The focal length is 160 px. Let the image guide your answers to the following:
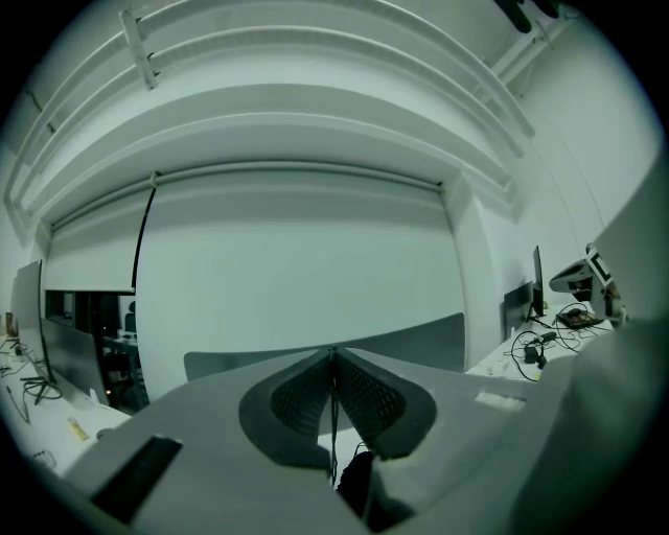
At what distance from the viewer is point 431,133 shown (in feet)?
2.27

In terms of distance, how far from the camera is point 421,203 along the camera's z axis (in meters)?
0.85

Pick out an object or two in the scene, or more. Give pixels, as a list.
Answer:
- bag (359,483)

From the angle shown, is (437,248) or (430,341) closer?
(430,341)

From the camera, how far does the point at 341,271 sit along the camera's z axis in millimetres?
643

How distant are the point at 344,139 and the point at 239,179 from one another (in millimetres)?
511

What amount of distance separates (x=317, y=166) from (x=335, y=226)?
1.058 ft

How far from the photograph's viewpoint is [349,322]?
61.2cm

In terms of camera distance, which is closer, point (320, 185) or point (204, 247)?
point (204, 247)

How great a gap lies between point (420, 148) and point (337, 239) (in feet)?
2.25

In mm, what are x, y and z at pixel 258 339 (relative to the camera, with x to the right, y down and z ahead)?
(-282, 258, 520)

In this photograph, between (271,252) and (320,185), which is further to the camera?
(320,185)

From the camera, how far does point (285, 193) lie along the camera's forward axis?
0.65m

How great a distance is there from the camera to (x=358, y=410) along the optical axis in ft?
0.23

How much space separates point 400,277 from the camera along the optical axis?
709 millimetres

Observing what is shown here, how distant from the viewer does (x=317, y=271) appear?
0.62 meters

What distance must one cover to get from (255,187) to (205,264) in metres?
0.39

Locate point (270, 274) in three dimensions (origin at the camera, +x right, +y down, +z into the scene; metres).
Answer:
(-0.248, 0.020, 0.573)
